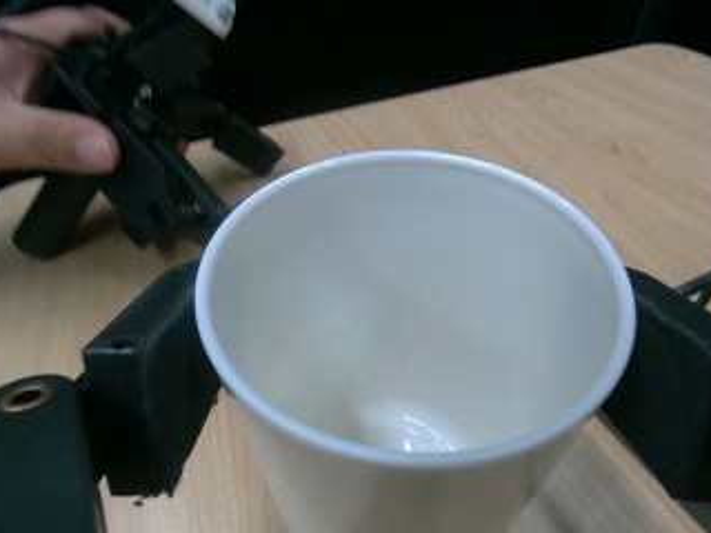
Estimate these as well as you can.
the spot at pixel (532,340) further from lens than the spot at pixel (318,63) no
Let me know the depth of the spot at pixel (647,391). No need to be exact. roughly 3 inches
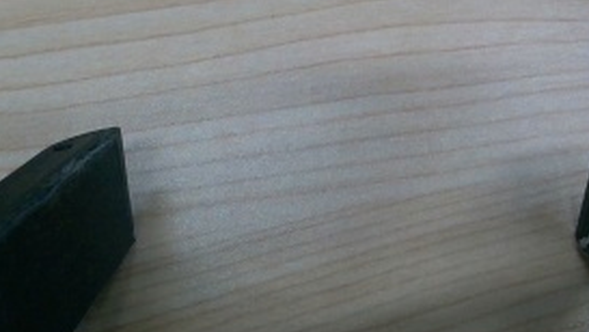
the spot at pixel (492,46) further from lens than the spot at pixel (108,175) yes
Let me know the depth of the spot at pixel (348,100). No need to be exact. roughly 4 inches
